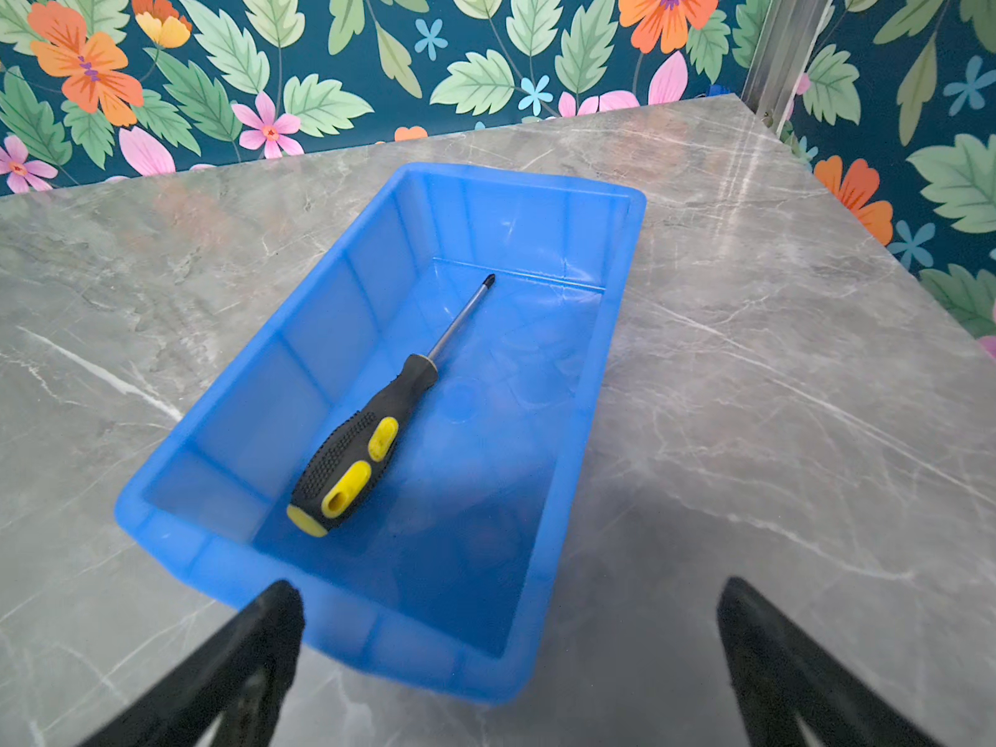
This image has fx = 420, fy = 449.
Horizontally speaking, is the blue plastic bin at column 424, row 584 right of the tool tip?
No
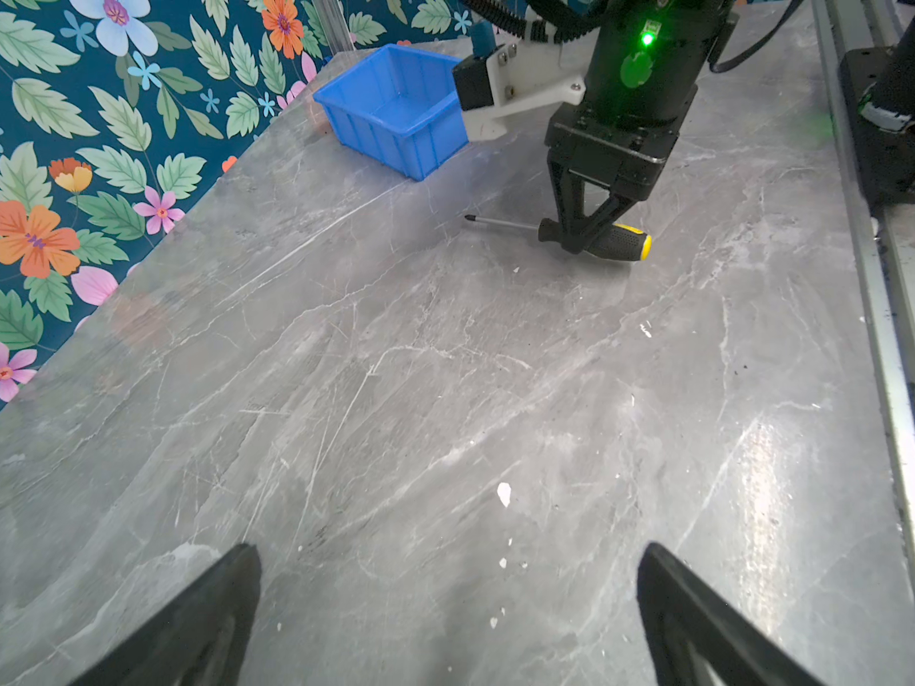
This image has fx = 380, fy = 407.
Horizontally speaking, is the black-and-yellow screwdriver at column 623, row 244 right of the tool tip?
Yes
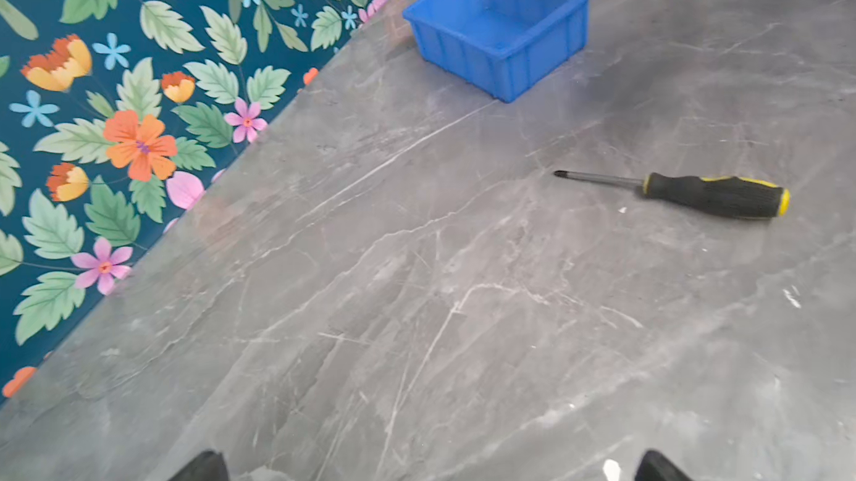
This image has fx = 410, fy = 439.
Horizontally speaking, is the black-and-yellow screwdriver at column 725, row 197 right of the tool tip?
Yes
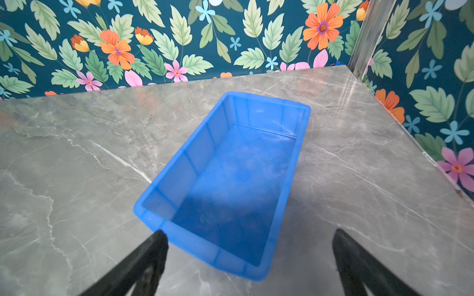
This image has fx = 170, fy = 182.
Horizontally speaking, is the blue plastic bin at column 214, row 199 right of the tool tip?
No
